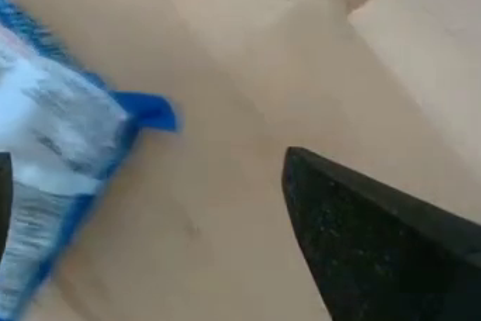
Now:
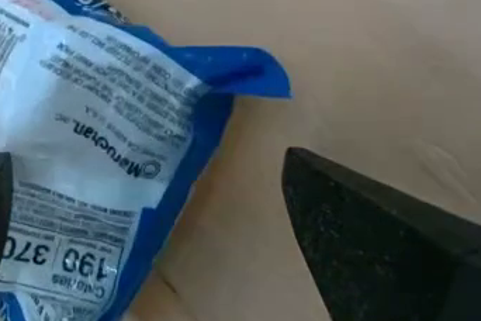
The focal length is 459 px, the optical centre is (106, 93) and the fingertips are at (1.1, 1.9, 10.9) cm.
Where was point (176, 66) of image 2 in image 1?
[115, 104]
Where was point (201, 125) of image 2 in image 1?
[124, 143]
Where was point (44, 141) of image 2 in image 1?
[18, 146]
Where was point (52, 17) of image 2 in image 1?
[29, 57]
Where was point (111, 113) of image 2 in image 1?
[67, 130]
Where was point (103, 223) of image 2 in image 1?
[49, 203]
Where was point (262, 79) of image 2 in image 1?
[159, 118]
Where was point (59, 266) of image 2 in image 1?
[13, 230]
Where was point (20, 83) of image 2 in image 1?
[4, 103]
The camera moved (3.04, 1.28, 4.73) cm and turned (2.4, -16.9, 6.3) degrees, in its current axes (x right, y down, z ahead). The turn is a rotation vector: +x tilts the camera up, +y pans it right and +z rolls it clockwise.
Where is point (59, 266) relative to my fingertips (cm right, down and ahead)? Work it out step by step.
In image 1: (13, 230)
Lens distortion: small
Without the rotation = (13, 230) rotated by (-2.4, 16.9, -6.3) degrees = (166, 252)
Parallax in x = 166 − 59 = 107 px
Pixels from centre = 166 − 106 = 60 px
Depth = (focal length × move right − pixels from centre × move ahead) / parallax = (459 × 3.04 − 60 × 4.73) / 107 = (1395.36 − 283.8) / 107 = 1111.56 / 107 = 10.4 cm
Right of the camera = (x − centre x) × depth / focal length = (59 − 106) × 10.4 / 459 = -1.1 cm
Down from the camera = (y − centre y) × depth / focal length = (266 − 93) × 10.4 / 459 = 3.9 cm
From the fingertips = (right, down, depth) − fingertips = (-1.1, 3.9, 10.4) − (1.1, 1.9, 10.9) = (-2.2, 2.0, -0.5) cm
Would the fingertips close on that exact spot? no
